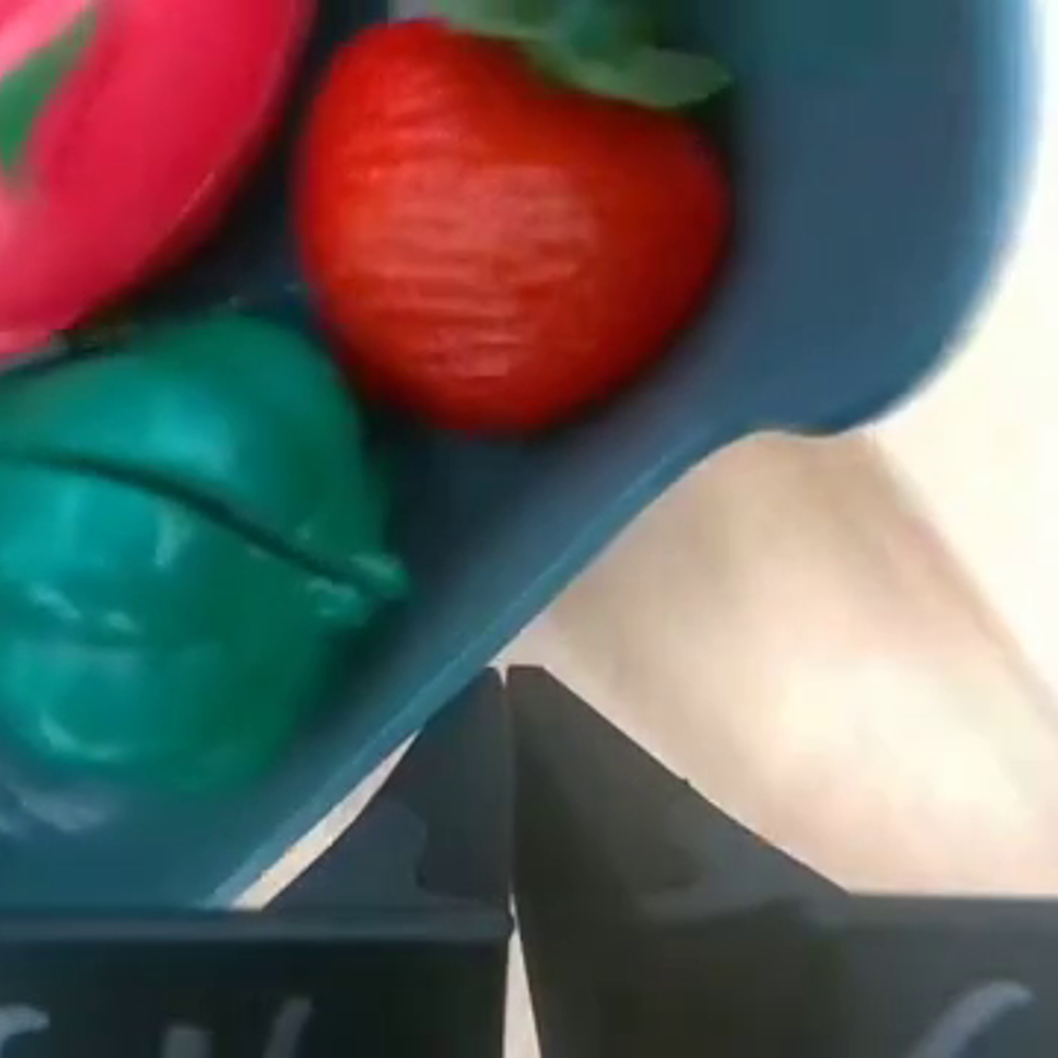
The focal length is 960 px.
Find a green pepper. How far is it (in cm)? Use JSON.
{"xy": [121, 559], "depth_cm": 10.1}
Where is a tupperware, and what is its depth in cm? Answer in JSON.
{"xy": [777, 265], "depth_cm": 10.5}
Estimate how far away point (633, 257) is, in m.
0.100
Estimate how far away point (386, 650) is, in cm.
12.2
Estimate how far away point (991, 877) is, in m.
0.135
